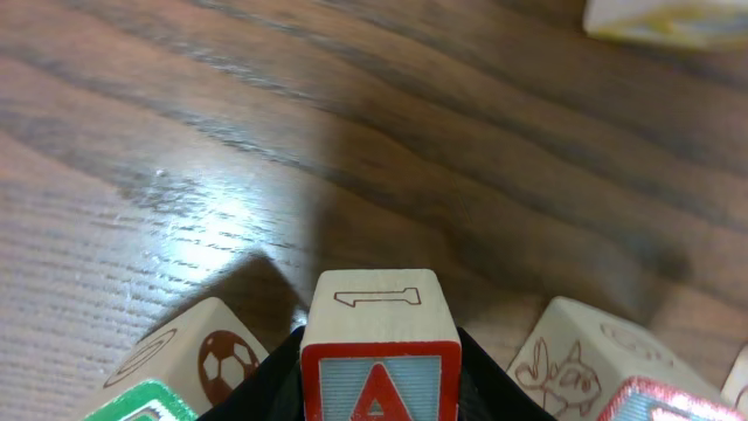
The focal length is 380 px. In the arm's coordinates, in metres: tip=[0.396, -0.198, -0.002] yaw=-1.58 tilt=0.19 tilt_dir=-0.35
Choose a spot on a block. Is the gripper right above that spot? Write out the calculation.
Block: pixel (380, 343)
Going straight down, the gripper lands at: (372, 345)
Error right in the picture ≈ 0.000 m
Error up in the picture ≈ 0.017 m
Picture right, in the arm's axes = (cos(yaw), sin(yaw)) = (cos(-1.58), sin(-1.58)) = (-0.009, -1.000)
Picture up, in the arm's axes = (-sin(yaw), cos(yaw)) = (1.000, -0.009)
Move = error right · picture right + error up · picture up = 0.000 · (-0.009, -1.000) + 0.017 · (1.000, -0.009) = (0.017, 0.000) m
Target = tip + move = (0.396, -0.198) + (0.017, 0.000) = (0.413, -0.198) m
Distance to move = √(0.017² + 0.000²) = 0.017 m
Lined up (within 0.02 m)? 0.017 < 0.02, so yes
